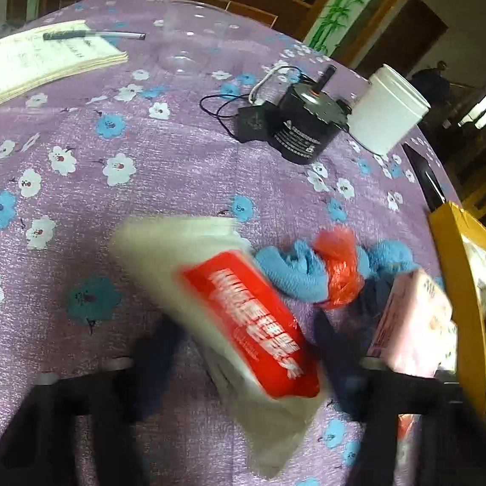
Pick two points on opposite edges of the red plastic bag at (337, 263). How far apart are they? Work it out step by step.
Real span ≈ 4.6 cm
Edge pixels: (332, 228), (344, 306)
Span in pixels = √((344 − 332)² + (306 − 228)²) = 79 px
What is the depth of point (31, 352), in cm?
8.4
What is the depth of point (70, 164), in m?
0.134
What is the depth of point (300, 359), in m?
0.094
